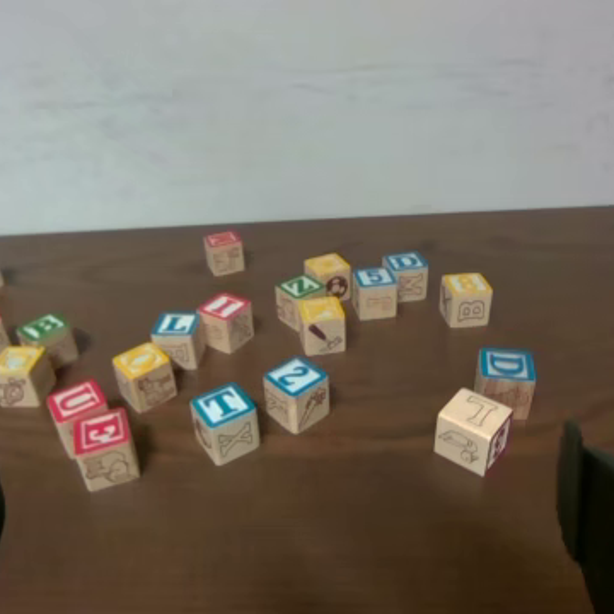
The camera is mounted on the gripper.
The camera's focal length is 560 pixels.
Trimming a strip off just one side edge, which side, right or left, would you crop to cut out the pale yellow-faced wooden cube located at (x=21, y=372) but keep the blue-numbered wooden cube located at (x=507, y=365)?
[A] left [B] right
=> A
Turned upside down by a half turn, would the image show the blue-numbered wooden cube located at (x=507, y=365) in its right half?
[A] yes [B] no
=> B
